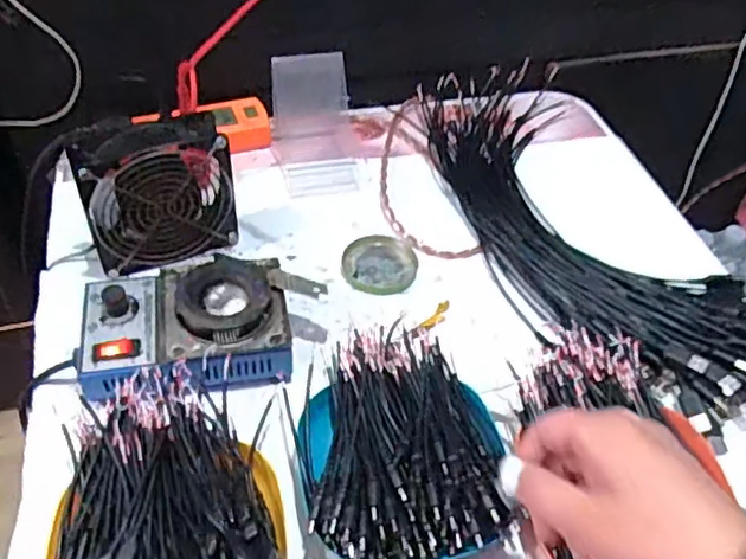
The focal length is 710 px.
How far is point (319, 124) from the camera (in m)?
0.659
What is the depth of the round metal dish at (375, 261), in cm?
63.7
